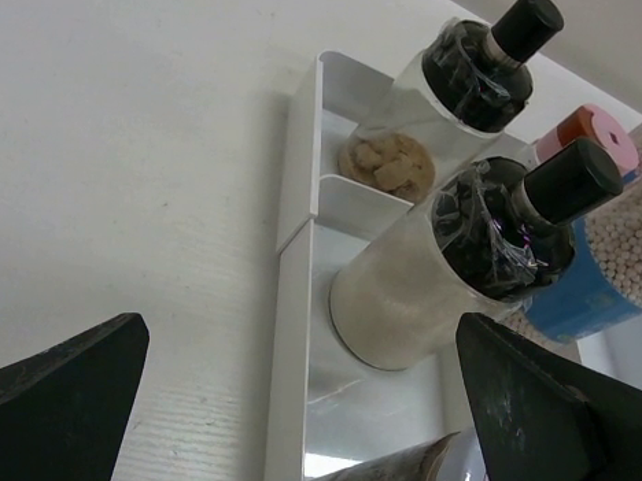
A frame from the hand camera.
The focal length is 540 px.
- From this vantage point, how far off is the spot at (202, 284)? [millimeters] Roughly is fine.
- about 258 mm
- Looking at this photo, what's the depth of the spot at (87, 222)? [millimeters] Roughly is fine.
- about 246 mm
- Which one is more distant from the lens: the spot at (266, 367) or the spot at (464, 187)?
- the spot at (266, 367)
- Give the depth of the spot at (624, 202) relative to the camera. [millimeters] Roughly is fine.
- about 249 mm
